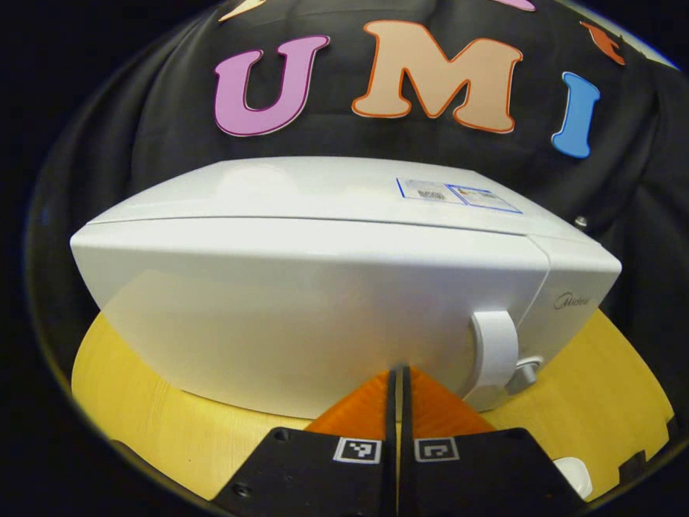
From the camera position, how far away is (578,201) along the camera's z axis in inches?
16.32

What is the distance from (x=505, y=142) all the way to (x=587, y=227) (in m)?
0.409

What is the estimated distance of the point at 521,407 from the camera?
0.194m

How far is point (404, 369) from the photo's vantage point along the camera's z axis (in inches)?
4.82

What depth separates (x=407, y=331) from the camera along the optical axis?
10.7 centimetres

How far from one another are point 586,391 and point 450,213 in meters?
0.378

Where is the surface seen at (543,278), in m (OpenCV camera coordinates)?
(0.087, 0.009, 0.085)

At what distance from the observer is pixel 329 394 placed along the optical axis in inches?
5.99

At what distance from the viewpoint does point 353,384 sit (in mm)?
140

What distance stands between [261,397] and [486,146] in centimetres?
58.1

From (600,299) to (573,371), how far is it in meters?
0.279

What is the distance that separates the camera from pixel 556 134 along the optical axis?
34.3 cm

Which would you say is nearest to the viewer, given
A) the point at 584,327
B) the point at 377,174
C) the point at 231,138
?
the point at 377,174

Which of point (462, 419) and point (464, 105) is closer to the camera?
point (462, 419)

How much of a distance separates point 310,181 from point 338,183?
21 mm

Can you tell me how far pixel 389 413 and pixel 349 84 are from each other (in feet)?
1.793

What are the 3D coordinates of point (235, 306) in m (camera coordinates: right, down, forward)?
(-0.052, 0.024, 0.108)

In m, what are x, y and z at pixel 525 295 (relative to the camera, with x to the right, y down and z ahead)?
(0.082, 0.019, 0.091)

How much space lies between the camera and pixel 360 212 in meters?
0.114

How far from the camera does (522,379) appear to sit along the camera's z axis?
120 mm

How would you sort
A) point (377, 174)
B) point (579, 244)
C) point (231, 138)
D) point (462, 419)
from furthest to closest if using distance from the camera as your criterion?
point (231, 138) > point (377, 174) > point (579, 244) > point (462, 419)

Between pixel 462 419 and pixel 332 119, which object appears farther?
pixel 332 119
